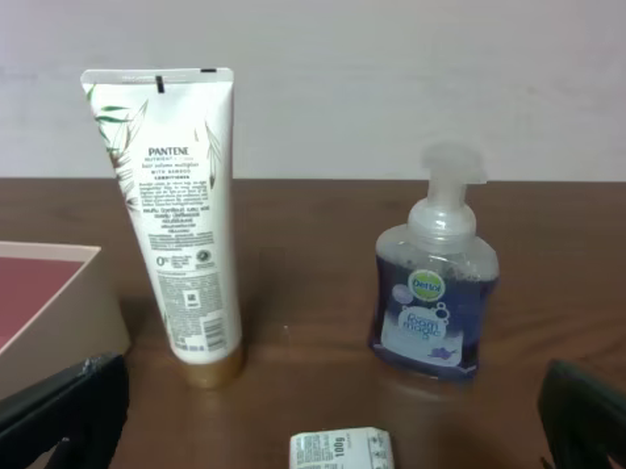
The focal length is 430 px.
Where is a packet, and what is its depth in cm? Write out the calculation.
Location: (341, 453)
Edges: (289, 449), (391, 449)
Size in the image = 391 − 289 = 102 px
True size ≈ 5.5 cm
Distance = focal length × true size ÷ size in the image = 430 × 5.5 ÷ 102 = 23.2 cm
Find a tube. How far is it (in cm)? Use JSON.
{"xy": [179, 223], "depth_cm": 24.2}
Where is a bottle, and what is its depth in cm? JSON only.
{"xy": [435, 294], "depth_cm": 27.7}
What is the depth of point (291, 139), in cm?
57.8
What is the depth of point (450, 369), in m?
0.305
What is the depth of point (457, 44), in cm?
51.4
